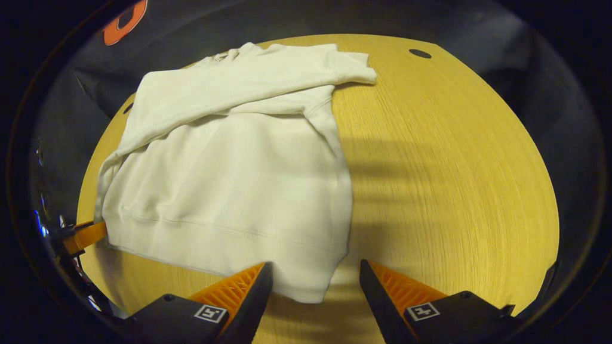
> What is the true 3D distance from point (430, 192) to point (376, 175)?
Roughly 0.060m in a straight line.
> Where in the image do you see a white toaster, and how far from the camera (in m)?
I can't spot any white toaster.
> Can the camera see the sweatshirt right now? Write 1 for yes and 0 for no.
1
